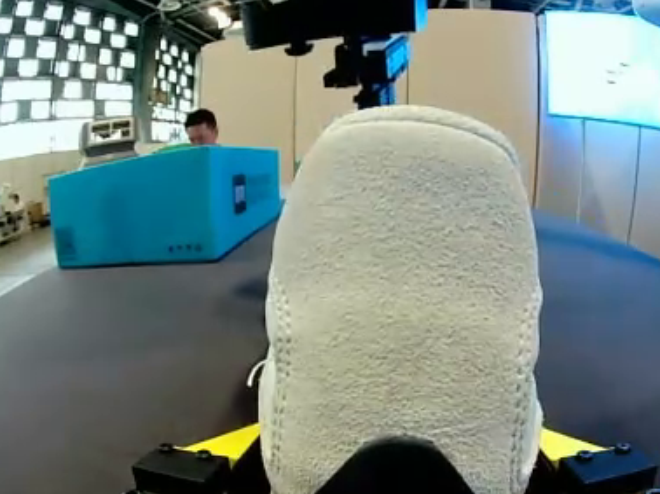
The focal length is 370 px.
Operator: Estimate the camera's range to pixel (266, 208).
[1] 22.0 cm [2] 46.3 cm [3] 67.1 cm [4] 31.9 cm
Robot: [3]
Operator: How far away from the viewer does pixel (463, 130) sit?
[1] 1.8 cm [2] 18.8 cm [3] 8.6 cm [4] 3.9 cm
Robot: [3]
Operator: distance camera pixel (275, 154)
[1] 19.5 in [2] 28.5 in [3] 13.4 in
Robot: [2]
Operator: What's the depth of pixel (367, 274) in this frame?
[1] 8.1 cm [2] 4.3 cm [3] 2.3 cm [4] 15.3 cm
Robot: [1]
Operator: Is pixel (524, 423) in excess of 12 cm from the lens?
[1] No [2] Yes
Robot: [1]
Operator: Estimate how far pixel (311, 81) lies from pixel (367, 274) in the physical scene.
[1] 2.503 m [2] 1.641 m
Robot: [1]
